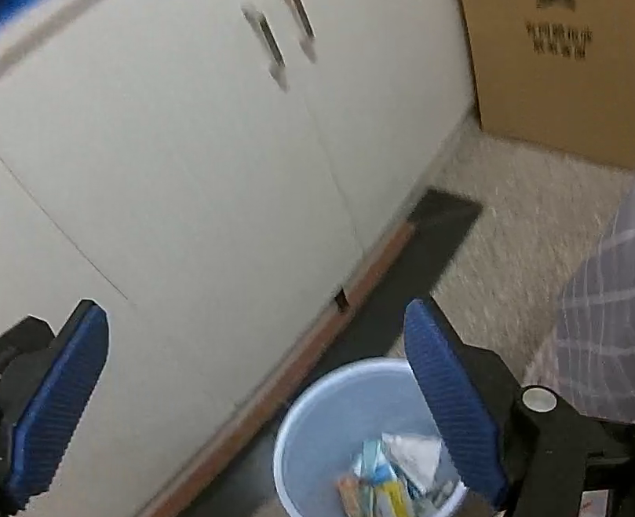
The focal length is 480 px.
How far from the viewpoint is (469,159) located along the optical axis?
1131 mm

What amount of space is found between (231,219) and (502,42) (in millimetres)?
709

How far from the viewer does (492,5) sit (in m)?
0.86

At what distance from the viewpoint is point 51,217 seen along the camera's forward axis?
45.9cm

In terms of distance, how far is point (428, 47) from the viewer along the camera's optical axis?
891mm

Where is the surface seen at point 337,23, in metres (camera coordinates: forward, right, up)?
(0.672, 0.036, 0.352)

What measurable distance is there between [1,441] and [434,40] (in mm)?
999

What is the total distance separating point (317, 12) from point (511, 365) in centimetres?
67.2

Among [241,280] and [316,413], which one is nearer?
[316,413]

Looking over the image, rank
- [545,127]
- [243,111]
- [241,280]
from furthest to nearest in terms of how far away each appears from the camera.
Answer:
[545,127] → [241,280] → [243,111]

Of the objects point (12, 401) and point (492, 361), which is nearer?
point (12, 401)

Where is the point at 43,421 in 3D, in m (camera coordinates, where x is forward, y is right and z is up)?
(0.072, -0.046, -0.031)

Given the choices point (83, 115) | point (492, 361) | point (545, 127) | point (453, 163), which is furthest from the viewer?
point (453, 163)

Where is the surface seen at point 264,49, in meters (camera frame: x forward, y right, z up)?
(0.588, -0.066, 0.272)

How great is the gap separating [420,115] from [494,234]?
298 millimetres

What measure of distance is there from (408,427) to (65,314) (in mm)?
542

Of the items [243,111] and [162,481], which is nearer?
[243,111]

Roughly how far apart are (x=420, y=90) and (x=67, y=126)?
27.71 inches

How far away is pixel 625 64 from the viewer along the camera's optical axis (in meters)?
0.77

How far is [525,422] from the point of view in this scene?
3.04 inches

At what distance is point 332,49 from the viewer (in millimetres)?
685

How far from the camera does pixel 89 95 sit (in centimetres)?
43.8

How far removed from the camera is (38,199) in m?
0.44
